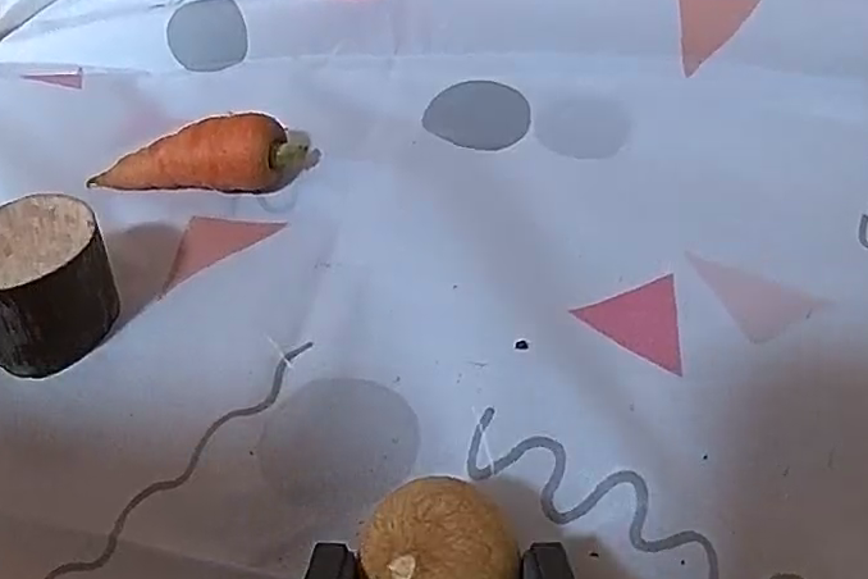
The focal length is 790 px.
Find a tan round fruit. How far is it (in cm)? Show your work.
Position in the image: (435, 541)
Edge pixels: (361, 570), (516, 570)
Size in pixels = 516 − 361 = 155 px
Physical size ≈ 2.3 cm
Depth = focal length × physical size / size in pixels = 790 × 2.3 / 155 = 11.7 cm
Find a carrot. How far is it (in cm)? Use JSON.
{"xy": [222, 154], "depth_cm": 19.4}
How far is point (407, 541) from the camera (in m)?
0.12
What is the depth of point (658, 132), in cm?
20.8
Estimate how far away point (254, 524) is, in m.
0.14
